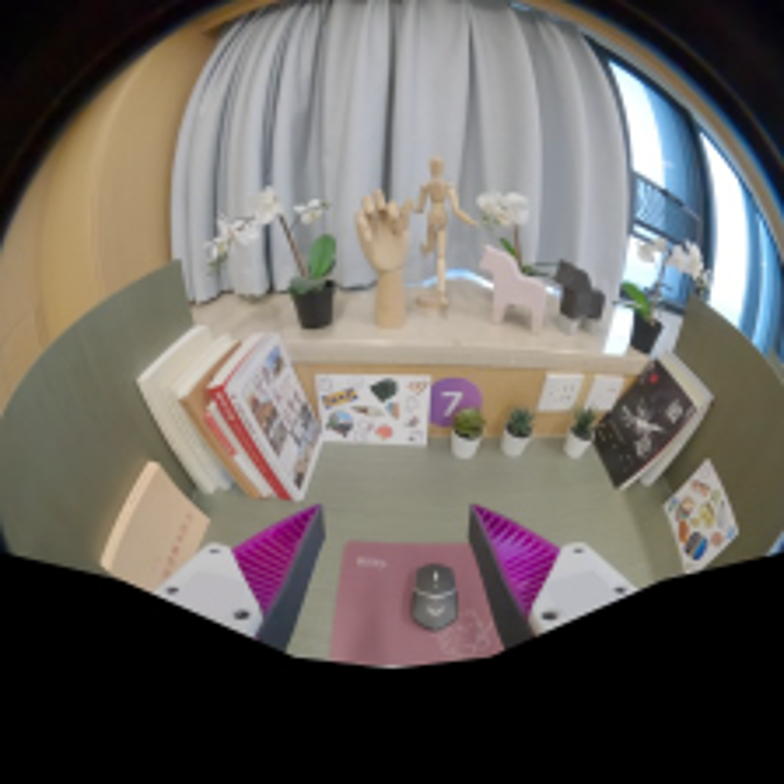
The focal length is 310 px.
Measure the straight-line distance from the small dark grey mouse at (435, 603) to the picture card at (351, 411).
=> Just about 38.3 cm.
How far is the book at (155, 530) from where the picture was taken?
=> Around 31.8 cm.
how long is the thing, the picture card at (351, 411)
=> Somewhere around 21.2 cm.
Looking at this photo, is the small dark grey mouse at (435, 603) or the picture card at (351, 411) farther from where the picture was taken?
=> I'd go with the picture card.
